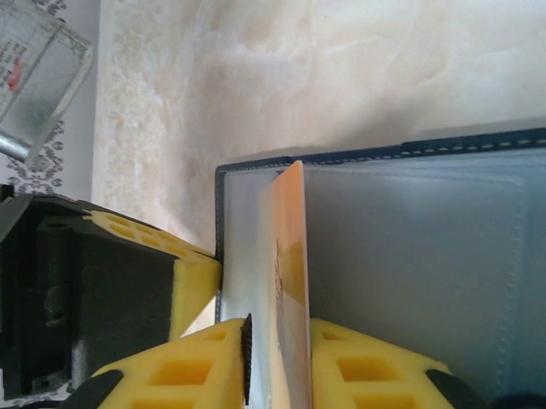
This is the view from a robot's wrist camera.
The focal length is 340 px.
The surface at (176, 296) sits 5.1 inches from the camera.
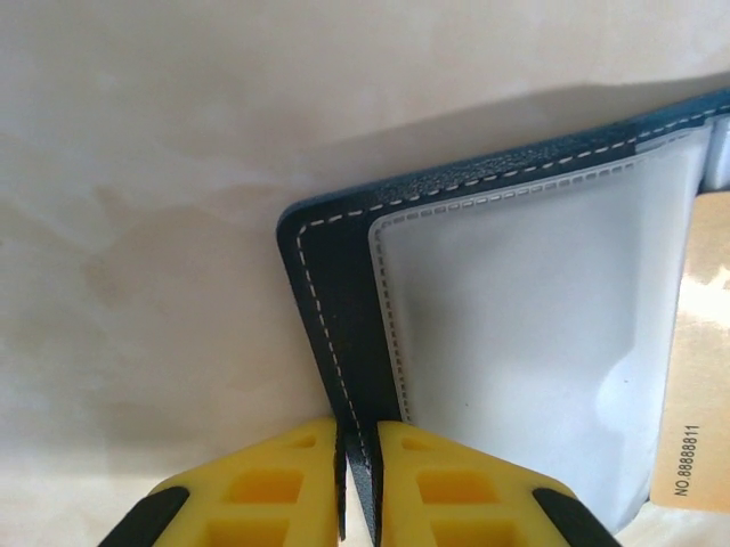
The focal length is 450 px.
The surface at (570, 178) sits 2.9 inches from the camera.
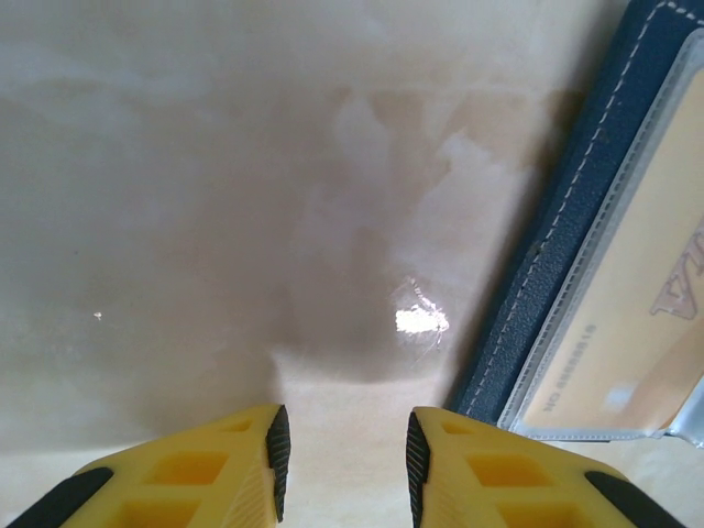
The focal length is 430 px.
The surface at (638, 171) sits 3.4 inches from the camera.
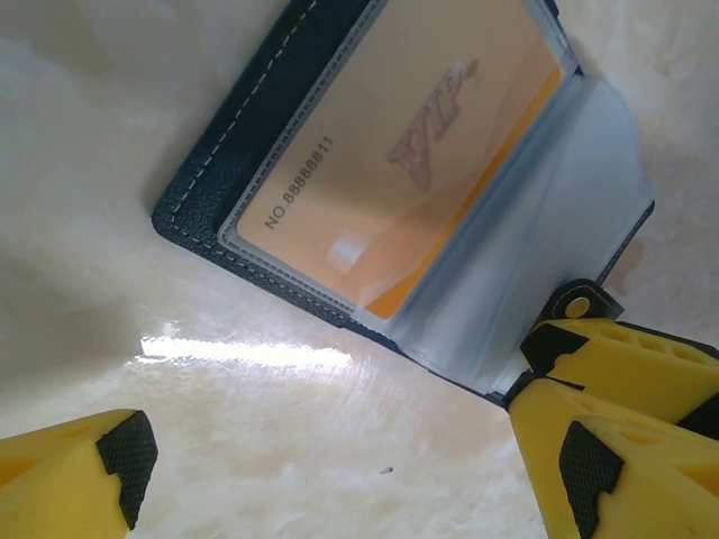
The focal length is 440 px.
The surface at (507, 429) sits 7.9 inches from the camera.
